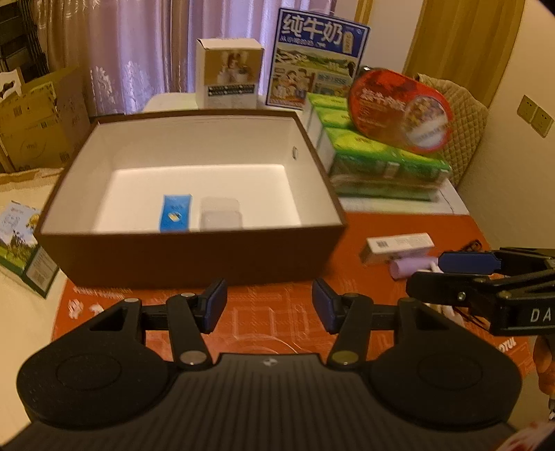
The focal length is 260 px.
the blue carton @ (x=174, y=211) z distance from camera: 37.7 centimetres
the brown box @ (x=194, y=256) depth (from camera): 25.2 centimetres
straight-line distance the tabletop @ (x=277, y=318) to the brown box @ (x=194, y=256): 12.7 centimetres
nearer of the tabletop @ (x=277, y=318) and the point at (x=380, y=87): the tabletop @ (x=277, y=318)
